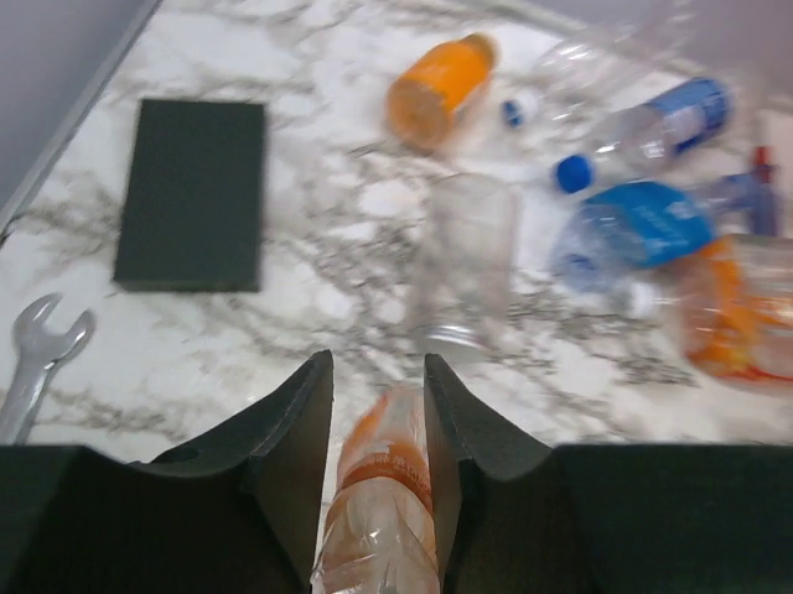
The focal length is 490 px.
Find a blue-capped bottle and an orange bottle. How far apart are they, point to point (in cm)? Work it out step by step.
Blue-capped bottle: at (635, 145), depth ≈ 42.9 cm
Orange bottle: at (428, 102), depth ≈ 38.2 cm
Difference in the image plane ≈ 18.8 cm
Depth difference = 42.9 - 38.2 = 4.7 cm
Straight-line distance = sqrt(difference in the image plane^2 + depth difference^2) = sqrt(18.8^2 + 4.7^2) = 19.4 cm
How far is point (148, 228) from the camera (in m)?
0.353
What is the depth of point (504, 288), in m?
0.380
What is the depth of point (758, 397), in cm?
39.7
